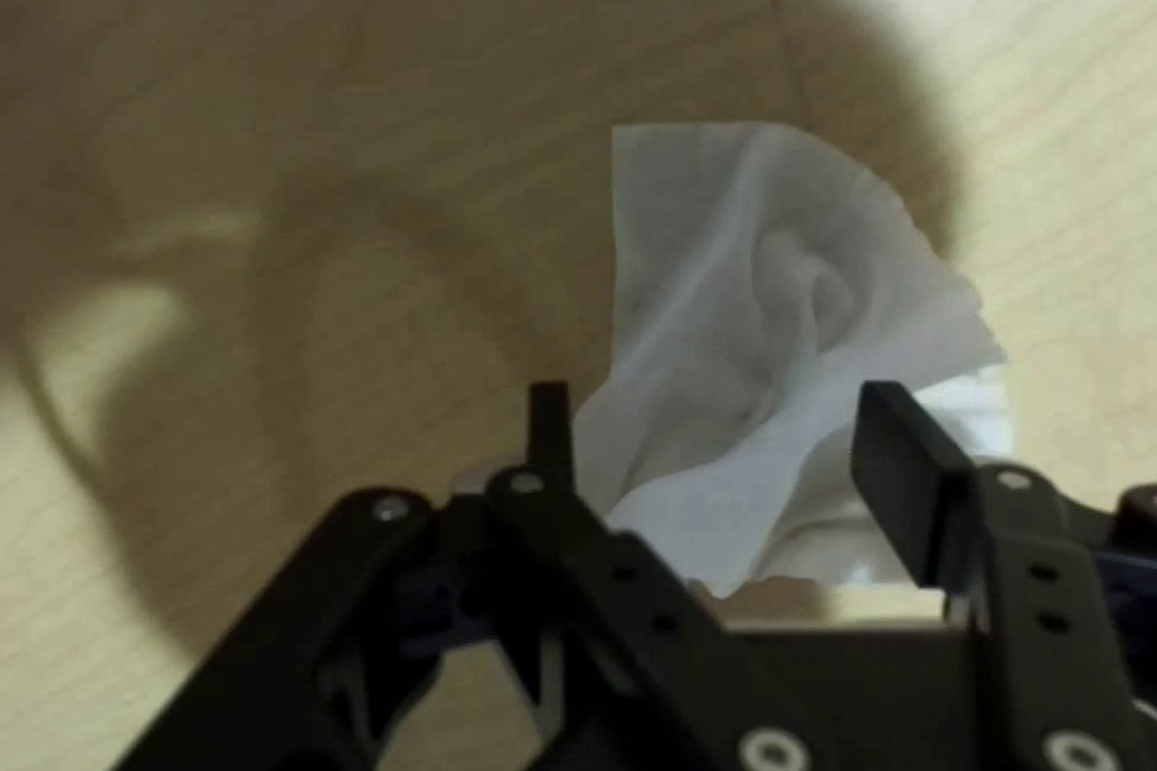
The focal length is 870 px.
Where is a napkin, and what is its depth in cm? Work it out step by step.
Position in the image: (725, 316)
Opposite edges: (789, 127), (796, 579)
Size in the image = √((796 - 789)² + (579 - 127)²) = 452 px
Physical size ≈ 10.4 cm
Distance from the camera = focal length × physical size / size in the image = 870 × 10.4 / 452 = 20.0 cm
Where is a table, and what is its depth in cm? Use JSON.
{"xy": [1151, 435], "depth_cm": 20.6}
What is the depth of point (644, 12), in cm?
18.5
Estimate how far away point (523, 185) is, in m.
0.198
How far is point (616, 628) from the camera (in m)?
0.087
